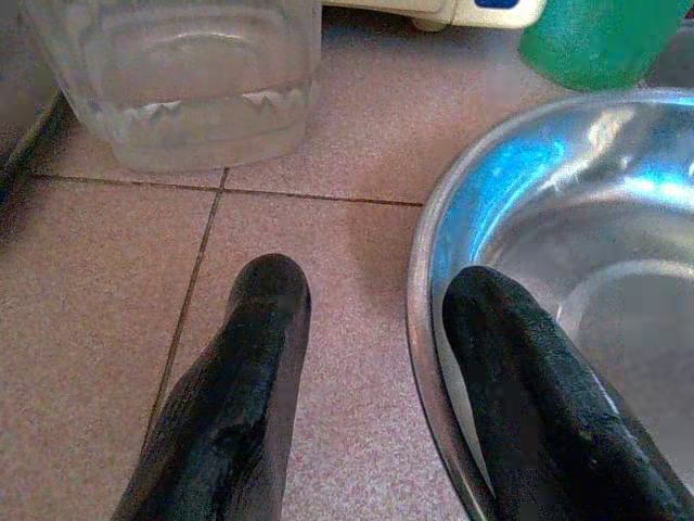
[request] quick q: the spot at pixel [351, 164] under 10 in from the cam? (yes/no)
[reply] Yes.
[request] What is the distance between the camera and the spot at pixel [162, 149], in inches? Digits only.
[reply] 5.8
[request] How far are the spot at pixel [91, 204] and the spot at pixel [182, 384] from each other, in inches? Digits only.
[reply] 4.2
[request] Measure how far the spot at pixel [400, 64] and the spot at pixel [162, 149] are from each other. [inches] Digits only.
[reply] 4.5
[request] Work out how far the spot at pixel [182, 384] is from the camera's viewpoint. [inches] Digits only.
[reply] 2.6
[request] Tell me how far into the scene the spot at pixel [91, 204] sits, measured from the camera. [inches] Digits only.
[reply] 5.6
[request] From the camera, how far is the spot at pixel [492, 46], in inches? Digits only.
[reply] 8.6
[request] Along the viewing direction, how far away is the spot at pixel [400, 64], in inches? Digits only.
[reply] 7.9
